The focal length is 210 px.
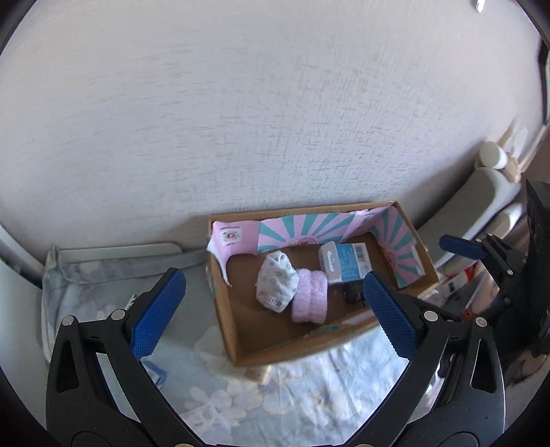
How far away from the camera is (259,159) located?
21.4 centimetres

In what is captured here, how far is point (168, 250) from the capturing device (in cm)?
30.2

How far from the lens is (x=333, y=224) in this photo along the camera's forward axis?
1.089 ft

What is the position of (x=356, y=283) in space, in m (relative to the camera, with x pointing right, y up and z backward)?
(0.134, -0.105, -0.321)

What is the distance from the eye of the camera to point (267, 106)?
0.166 m

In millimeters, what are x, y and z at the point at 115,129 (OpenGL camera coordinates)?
(-135, 76, -132)

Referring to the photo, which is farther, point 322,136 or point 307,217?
point 307,217

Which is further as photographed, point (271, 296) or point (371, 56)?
point (271, 296)

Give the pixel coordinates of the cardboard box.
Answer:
(226, 323)

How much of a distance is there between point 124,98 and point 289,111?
0.471 feet

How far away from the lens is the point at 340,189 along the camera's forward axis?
11.60 inches

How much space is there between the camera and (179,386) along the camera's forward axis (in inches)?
8.07

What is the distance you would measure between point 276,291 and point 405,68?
31.9 centimetres

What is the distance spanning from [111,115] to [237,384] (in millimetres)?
344

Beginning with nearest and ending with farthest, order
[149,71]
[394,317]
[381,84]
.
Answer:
[394,317]
[149,71]
[381,84]

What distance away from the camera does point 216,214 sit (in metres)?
0.268

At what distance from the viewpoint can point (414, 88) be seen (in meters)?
0.172

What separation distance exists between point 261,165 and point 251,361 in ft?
0.685
